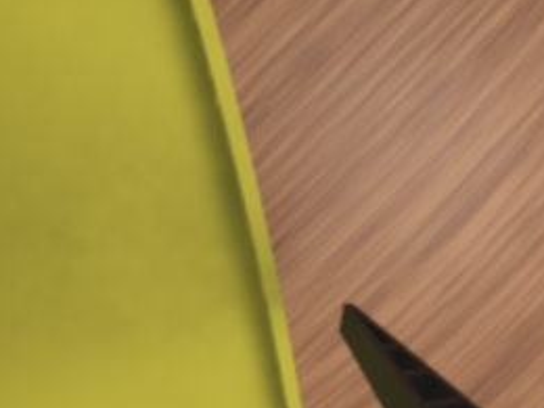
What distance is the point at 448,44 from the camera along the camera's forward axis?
17.5cm

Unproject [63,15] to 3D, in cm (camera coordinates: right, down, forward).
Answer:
(-5.6, -5.3, 14.2)

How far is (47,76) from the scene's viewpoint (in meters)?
0.146

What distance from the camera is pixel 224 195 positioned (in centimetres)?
16.9

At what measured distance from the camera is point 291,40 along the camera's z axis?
0.163m

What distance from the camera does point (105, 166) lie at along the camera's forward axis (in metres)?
0.158

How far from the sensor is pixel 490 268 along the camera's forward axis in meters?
0.206

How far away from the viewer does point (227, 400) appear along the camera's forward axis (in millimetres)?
193

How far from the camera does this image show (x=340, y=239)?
0.186 m

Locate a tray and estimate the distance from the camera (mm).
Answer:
[44,222], 159 mm

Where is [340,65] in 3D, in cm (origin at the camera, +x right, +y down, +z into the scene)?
(2.2, -4.2, 16.8)
